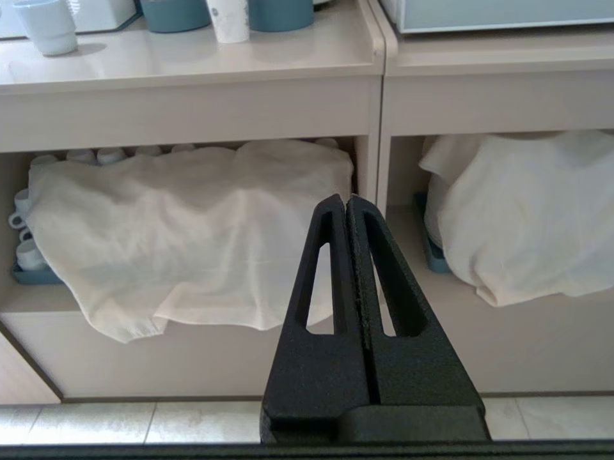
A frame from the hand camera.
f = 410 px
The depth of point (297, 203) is 84 centimeters.
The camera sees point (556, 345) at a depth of 94 centimeters.
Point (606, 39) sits 58 centimeters from the camera.
